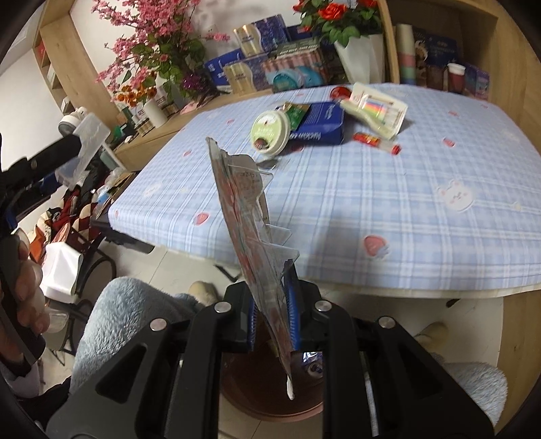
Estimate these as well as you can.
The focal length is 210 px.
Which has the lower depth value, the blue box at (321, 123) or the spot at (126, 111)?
the blue box at (321, 123)
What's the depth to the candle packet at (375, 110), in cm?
31.0 cm
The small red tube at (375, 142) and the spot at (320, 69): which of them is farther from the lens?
the spot at (320, 69)
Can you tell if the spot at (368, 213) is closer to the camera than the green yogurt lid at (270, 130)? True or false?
true
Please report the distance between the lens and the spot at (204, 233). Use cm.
30.4 cm
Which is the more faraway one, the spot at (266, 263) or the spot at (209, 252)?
the spot at (209, 252)
